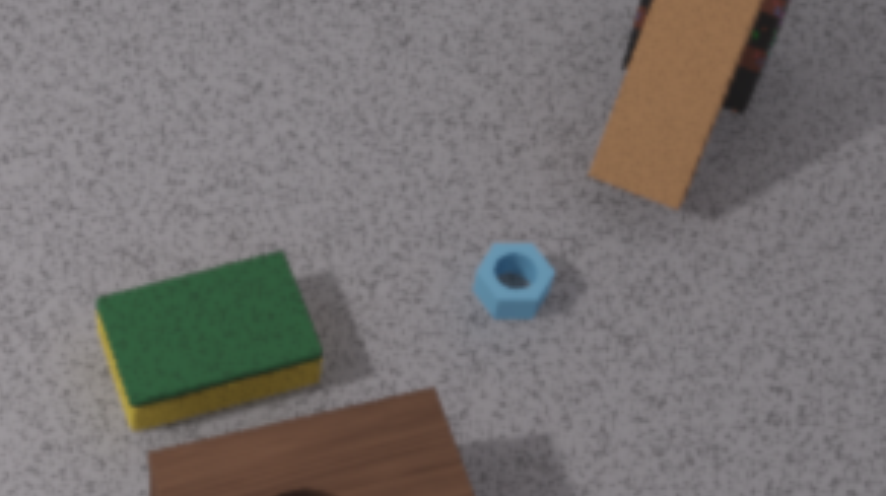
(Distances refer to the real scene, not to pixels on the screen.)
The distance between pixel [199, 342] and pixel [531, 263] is 0.167 meters.
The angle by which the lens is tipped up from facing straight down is 35 degrees.
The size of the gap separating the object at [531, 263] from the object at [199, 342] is 0.086 meters.
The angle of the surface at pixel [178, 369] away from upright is 90 degrees.
